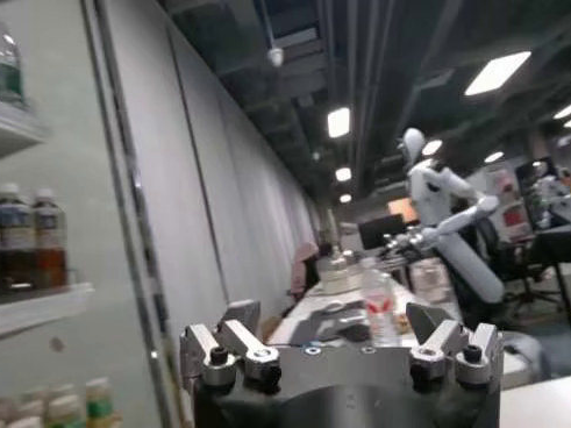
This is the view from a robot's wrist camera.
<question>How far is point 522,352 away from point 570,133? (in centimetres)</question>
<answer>approx. 723 cm</answer>
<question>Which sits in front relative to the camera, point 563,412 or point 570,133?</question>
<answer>point 563,412</answer>
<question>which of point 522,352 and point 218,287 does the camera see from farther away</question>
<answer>point 218,287</answer>
